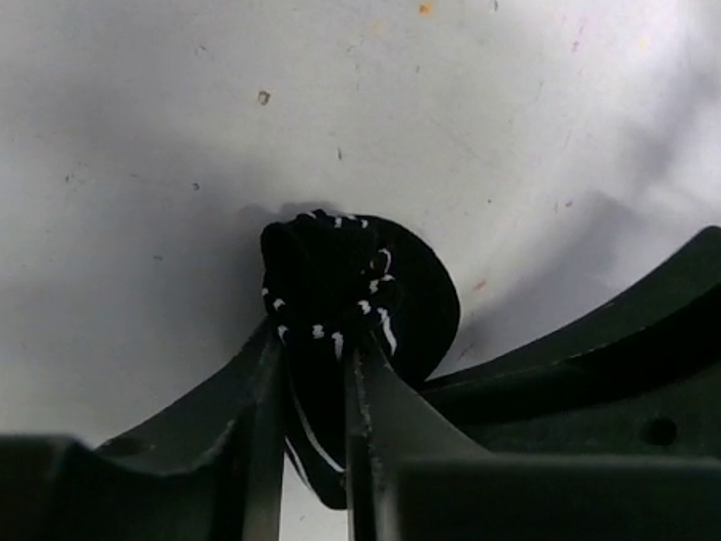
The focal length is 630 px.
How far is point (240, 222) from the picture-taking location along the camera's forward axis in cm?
13.9

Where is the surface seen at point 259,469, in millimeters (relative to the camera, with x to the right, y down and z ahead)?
(-15, 29, 90)

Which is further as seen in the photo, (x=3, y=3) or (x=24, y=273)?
(x=24, y=273)

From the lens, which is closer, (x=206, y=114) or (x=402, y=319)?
(x=206, y=114)

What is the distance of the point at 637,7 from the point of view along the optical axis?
0.18 m

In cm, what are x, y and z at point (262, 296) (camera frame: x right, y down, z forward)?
(-2.4, 0.6, 15.2)

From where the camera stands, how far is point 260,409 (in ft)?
0.30

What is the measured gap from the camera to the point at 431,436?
0.08 meters

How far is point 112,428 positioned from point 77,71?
8.3 cm

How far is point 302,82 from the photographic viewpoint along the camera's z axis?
131mm

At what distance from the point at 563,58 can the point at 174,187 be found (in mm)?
115

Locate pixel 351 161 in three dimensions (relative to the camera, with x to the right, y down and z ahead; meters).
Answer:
(-0.002, -0.026, 0.149)

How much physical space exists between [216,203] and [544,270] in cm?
13.2

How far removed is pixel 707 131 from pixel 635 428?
14.6 centimetres

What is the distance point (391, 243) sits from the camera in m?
0.16

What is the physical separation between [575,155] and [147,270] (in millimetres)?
138

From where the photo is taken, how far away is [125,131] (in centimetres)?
11.5

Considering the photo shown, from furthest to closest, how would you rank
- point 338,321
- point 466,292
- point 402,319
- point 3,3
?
point 466,292 → point 402,319 → point 338,321 → point 3,3

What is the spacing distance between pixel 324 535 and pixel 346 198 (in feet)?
0.43

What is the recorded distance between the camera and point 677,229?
10.55 inches

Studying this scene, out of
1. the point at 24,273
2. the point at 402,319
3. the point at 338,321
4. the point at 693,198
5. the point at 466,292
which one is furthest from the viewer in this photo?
the point at 693,198

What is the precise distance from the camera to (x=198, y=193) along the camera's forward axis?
0.426ft

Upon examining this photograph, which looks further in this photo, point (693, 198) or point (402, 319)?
point (693, 198)
